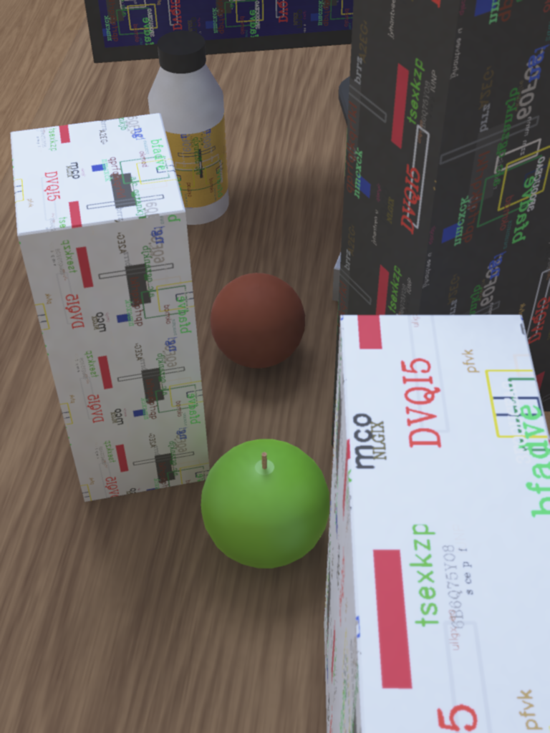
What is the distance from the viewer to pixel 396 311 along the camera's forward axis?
0.445 m

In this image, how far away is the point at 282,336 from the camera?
58.0 centimetres

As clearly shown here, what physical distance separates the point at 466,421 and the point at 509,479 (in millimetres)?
24

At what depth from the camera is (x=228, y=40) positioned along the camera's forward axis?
2.277 feet

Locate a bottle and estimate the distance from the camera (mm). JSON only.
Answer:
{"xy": [193, 124], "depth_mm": 649}

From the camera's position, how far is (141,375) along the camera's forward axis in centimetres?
48.6

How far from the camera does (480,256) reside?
427mm

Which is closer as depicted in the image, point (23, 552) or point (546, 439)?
point (546, 439)

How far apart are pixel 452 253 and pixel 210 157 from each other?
299 millimetres

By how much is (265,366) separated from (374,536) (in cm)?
32.0

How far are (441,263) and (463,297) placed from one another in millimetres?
32

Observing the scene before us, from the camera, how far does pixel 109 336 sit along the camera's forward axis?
0.463 meters

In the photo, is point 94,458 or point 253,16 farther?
point 253,16

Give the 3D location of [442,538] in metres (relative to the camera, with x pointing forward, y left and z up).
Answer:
(0.280, -0.046, -0.048)

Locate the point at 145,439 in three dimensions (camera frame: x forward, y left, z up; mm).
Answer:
(520, 67, -37)

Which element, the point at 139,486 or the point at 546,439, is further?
the point at 139,486

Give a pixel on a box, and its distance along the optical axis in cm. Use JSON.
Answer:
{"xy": [114, 299], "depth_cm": 44.7}

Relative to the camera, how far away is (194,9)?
26.54 inches

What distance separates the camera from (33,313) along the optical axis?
25.55 inches
